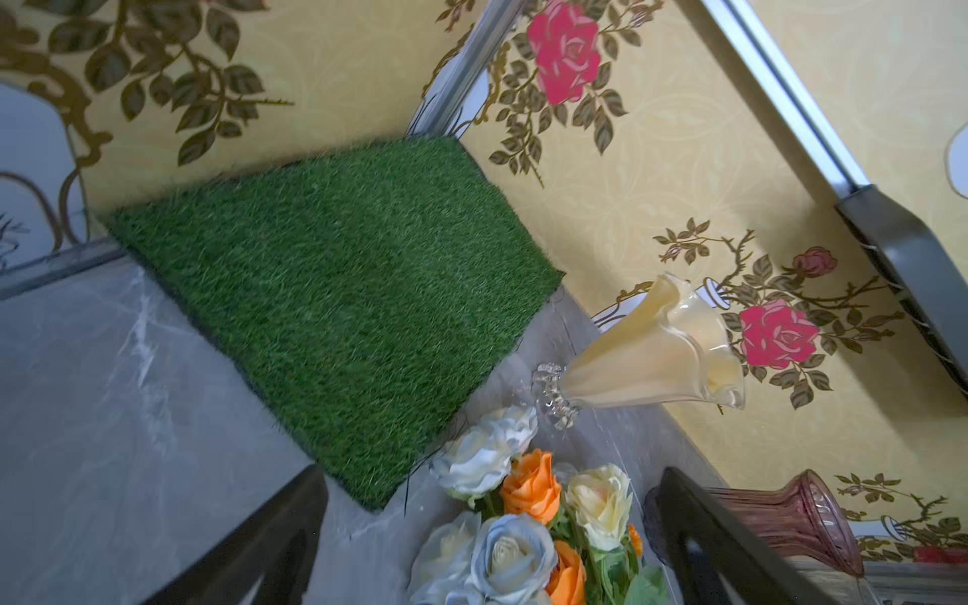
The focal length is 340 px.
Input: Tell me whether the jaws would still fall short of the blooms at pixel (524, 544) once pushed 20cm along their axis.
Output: nope
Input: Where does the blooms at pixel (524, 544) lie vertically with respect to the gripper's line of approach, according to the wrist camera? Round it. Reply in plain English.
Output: Looks like 22cm down.
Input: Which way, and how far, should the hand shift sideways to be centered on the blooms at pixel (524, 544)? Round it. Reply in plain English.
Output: Best guess: 3cm right.
